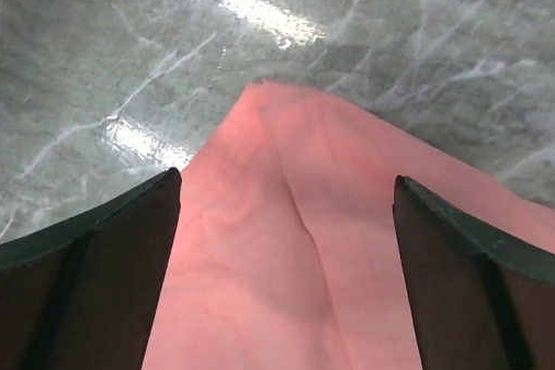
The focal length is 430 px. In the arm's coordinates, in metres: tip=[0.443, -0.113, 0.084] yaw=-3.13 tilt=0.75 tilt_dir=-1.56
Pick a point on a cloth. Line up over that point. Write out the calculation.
Cloth: pixel (284, 299)
Going straight down, the gripper lands at: (293, 149)
Offset right in the image: about -0.005 m
Offset up in the image: about -0.083 m
Image right, in the arm's axes = (cos(yaw), sin(yaw)) = (cos(-3.13), sin(-3.13)) = (-1.000, -0.012)
Image up, in the arm's axes = (-sin(yaw), cos(yaw)) = (0.012, -1.000)
Move = offset right * image right + offset up * image up = -0.005 * (-1.000, -0.012) + (-0.083) * (0.012, -1.000) = (0.004, 0.083) m
Goal = tip + move = (0.443, -0.113) + (0.004, 0.083) = (0.447, -0.030) m
Distance to move = sqrt(0.004^2 + 0.083^2) = 0.083 m
Lined up already (within 0.02 m)? 0.083 >= 0.02, so no
